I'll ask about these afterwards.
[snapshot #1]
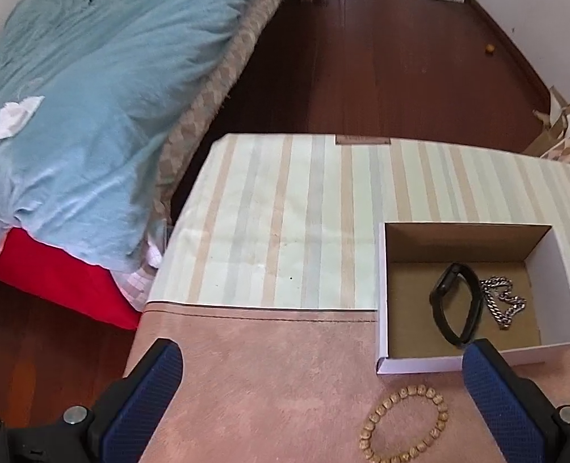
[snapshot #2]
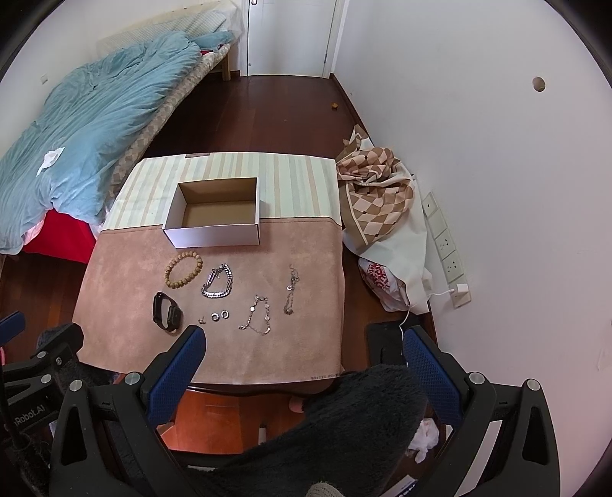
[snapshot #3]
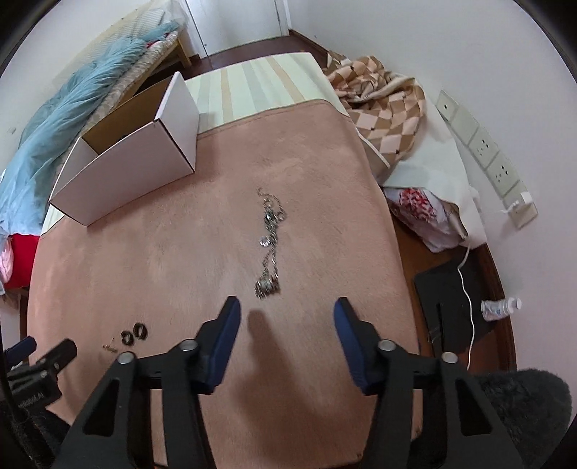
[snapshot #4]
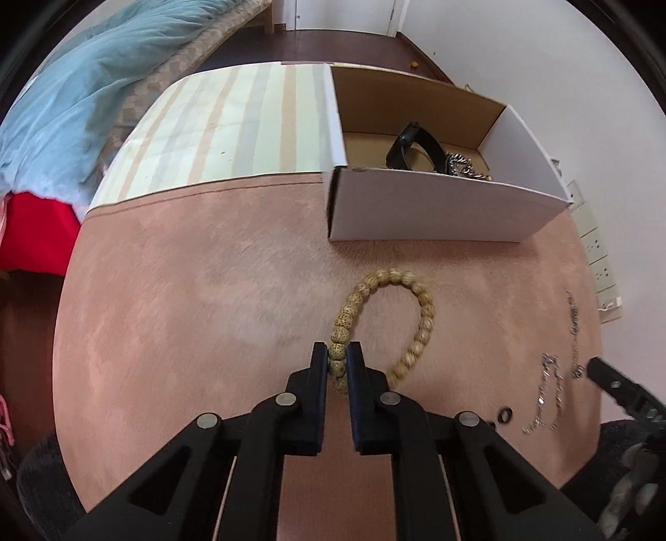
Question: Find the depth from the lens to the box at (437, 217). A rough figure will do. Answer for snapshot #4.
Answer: 14 centimetres

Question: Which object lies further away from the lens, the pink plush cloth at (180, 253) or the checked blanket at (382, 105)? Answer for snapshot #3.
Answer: The checked blanket

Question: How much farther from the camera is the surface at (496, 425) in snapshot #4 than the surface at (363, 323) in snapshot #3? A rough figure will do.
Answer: 4 centimetres

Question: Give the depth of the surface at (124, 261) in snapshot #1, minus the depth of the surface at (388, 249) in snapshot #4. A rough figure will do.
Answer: 25 centimetres

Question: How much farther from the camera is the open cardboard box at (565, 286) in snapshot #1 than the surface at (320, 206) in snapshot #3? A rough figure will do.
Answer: 7 centimetres

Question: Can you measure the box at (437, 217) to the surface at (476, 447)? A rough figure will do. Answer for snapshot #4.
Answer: 13 centimetres

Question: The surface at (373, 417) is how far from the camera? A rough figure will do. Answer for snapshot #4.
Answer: 7 centimetres

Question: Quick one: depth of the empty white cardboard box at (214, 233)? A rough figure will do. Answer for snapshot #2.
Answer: 40 centimetres

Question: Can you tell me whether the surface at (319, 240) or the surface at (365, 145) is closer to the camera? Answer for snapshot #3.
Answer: The surface at (319, 240)

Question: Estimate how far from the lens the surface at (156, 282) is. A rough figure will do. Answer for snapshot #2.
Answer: 39 centimetres

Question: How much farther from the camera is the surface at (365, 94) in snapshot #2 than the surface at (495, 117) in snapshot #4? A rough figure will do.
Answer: 109 centimetres

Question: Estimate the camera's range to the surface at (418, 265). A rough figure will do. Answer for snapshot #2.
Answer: 75 centimetres

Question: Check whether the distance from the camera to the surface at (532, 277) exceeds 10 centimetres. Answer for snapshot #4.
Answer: Yes

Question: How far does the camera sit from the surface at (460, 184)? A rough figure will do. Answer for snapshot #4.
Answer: 11 centimetres

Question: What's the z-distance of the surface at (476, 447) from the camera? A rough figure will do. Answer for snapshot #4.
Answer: 5 centimetres

